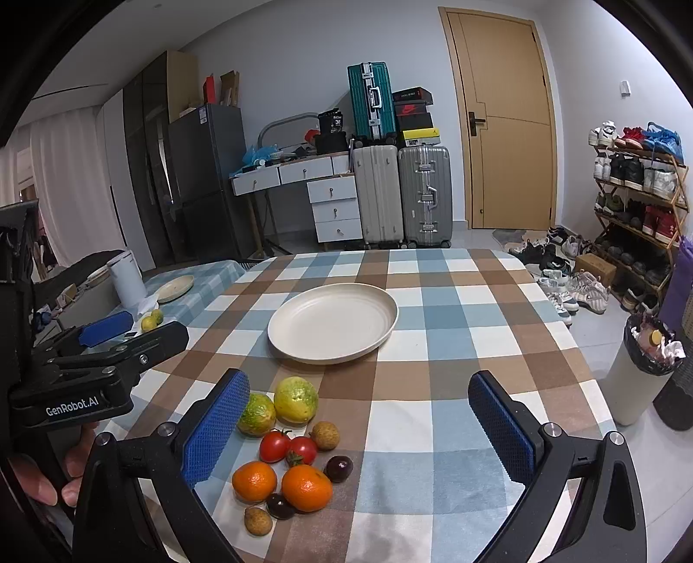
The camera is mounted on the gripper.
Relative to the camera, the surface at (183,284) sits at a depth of 34.1 inches.
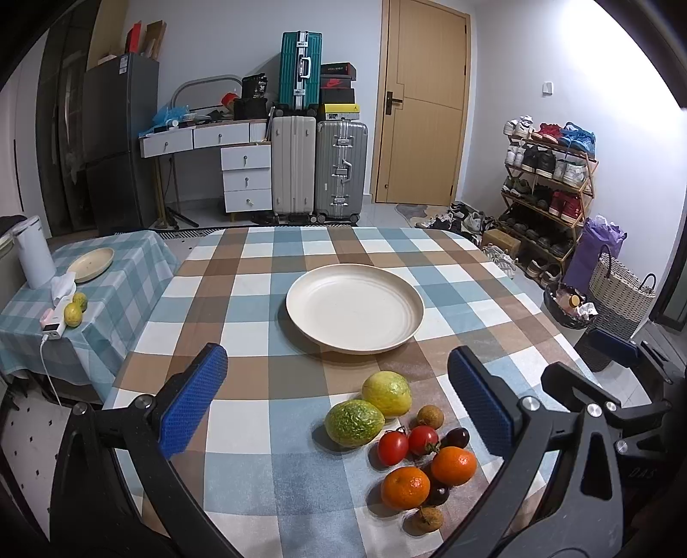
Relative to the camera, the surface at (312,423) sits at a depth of 8.9 inches.
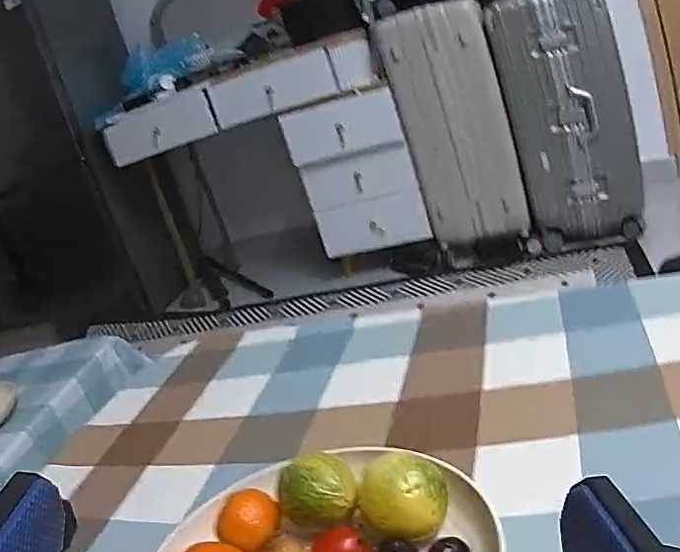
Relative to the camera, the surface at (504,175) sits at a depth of 64.6 inches.
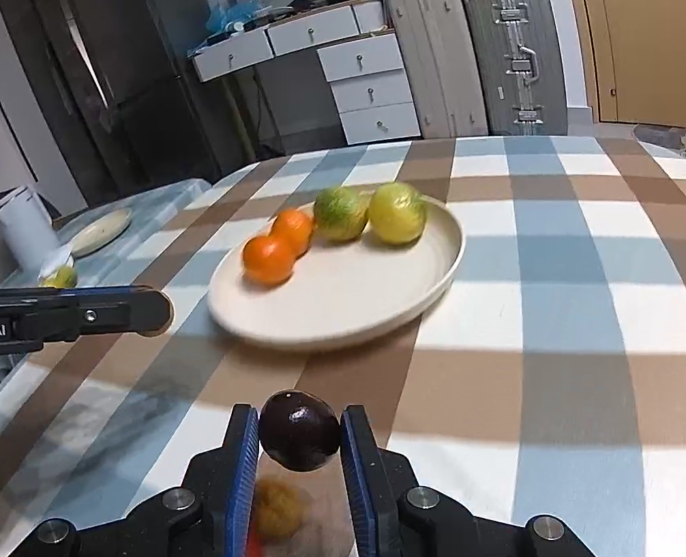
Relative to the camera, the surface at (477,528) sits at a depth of 2.5 inches.
